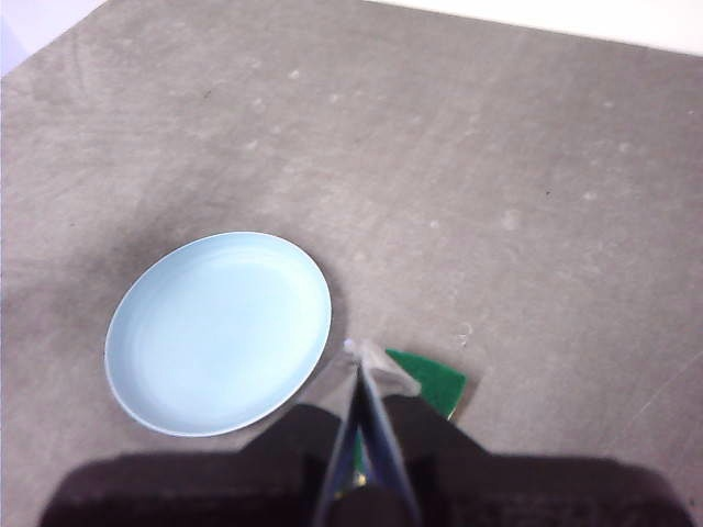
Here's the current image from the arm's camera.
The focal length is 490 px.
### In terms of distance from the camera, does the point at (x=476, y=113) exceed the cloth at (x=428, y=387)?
Yes

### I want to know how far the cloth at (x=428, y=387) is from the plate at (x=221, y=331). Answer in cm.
About 19.8cm

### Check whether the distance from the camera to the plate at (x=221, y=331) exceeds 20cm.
Yes

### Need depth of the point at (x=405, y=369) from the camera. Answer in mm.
About 382mm

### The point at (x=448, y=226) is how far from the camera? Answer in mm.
About 502mm

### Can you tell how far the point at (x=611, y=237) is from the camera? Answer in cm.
About 47.4cm

